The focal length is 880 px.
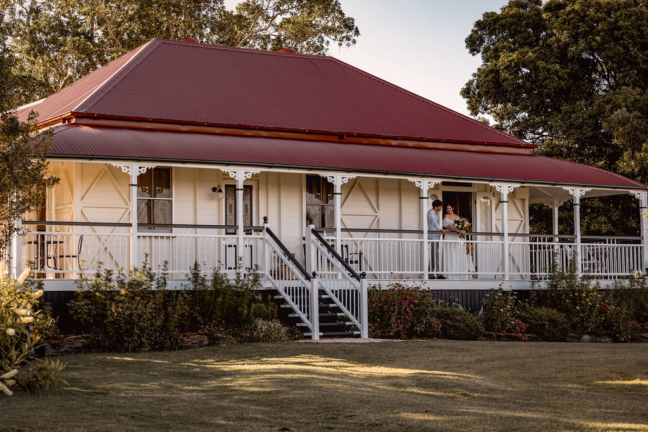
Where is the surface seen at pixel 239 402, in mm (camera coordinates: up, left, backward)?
(-2111, 955, -10000)

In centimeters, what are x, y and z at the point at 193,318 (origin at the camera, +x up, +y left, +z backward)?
(-189, 241, -1628)

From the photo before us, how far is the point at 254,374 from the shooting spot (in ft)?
39.1

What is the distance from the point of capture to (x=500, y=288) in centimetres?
1920

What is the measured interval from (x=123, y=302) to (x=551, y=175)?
1112 cm

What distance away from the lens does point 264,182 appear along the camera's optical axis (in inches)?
815

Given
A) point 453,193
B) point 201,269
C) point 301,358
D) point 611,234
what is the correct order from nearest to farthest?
point 301,358 → point 201,269 → point 453,193 → point 611,234

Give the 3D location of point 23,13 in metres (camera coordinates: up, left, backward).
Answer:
(8.28, 12.27, -36.16)

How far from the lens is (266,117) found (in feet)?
71.4

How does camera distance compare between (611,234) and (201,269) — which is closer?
(201,269)

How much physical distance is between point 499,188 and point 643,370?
335 inches

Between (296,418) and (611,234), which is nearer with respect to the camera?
(296,418)

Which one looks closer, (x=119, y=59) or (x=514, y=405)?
(x=514, y=405)

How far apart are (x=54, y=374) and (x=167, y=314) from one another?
5.08m

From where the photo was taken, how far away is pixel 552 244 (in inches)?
817

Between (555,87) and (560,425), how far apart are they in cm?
2609

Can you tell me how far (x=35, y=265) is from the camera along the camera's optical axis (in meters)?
17.5

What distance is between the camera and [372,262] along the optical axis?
19797mm

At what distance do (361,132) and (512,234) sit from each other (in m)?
4.51

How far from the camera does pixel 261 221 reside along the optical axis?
67.1ft

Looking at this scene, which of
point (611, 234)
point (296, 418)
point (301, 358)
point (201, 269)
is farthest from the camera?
point (611, 234)

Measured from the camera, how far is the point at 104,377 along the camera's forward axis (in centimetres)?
1180

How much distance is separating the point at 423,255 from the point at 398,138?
394cm
